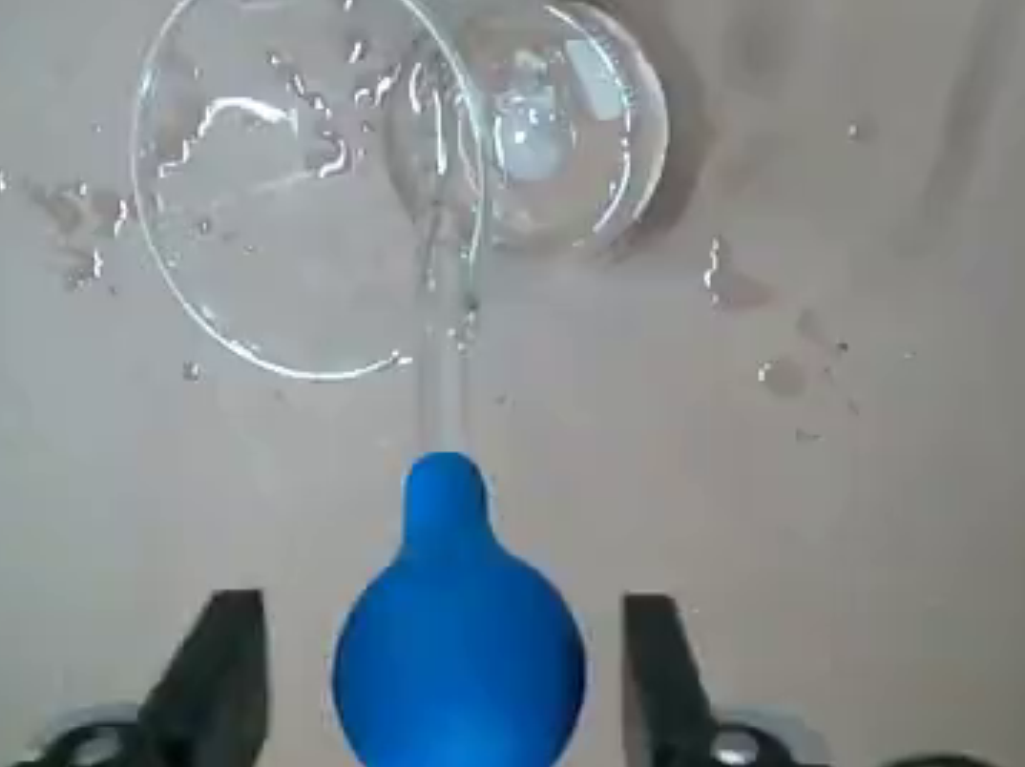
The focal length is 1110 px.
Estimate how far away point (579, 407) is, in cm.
34.9
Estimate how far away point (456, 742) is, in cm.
13.3
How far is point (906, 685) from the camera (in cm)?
31.7
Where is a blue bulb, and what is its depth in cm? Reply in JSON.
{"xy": [462, 659], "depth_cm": 13.6}
